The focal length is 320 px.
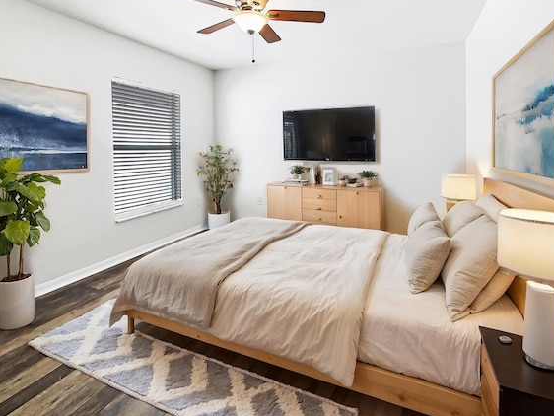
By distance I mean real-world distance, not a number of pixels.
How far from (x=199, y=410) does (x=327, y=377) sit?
676 mm

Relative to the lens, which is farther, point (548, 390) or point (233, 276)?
point (233, 276)

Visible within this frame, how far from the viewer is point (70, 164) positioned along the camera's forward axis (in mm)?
3186

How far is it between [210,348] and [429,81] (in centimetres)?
388

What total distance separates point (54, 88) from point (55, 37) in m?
0.48

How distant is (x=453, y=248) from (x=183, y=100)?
4.11 metres

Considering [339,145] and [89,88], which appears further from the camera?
[339,145]

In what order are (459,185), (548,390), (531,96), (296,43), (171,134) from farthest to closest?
1. (171,134)
2. (296,43)
3. (459,185)
4. (531,96)
5. (548,390)

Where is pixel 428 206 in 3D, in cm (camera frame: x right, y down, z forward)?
(124, -2, 261)

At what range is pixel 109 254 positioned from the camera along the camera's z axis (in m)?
3.72

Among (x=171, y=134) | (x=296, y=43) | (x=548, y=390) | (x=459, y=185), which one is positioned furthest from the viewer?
(x=171, y=134)

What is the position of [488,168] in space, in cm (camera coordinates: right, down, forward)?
(184, -35, 275)

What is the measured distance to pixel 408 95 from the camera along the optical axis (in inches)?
160

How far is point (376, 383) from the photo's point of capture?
157cm

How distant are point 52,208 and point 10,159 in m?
0.71

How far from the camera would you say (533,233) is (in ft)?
3.55

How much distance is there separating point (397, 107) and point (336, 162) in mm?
1067

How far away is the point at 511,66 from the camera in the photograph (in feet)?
6.48

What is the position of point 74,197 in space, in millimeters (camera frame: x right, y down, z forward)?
(-2043, -109, 3271)

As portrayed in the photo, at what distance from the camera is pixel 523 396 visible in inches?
41.4

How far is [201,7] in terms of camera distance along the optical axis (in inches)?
113

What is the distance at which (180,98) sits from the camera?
4587 millimetres

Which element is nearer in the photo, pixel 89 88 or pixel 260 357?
pixel 260 357
